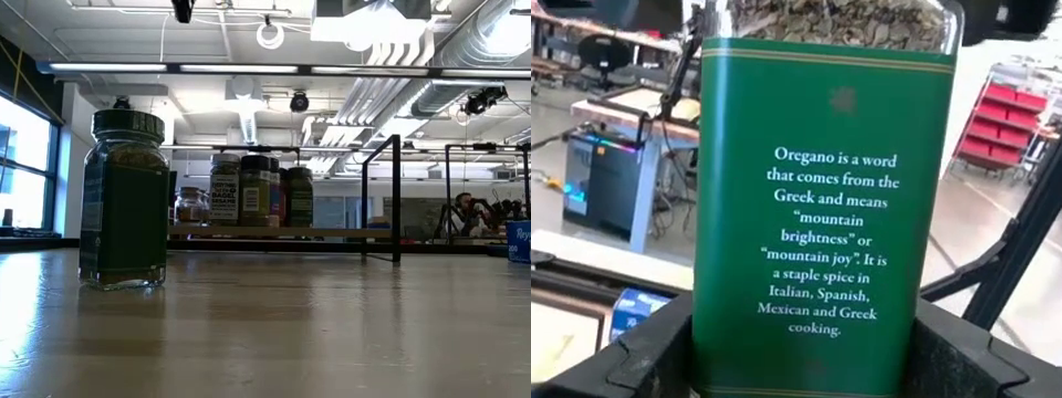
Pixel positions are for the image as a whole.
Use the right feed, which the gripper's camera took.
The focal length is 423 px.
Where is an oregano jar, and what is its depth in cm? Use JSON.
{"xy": [814, 213], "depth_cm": 7.4}
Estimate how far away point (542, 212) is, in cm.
274.4
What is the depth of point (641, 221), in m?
2.421
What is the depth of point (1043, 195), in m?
0.567
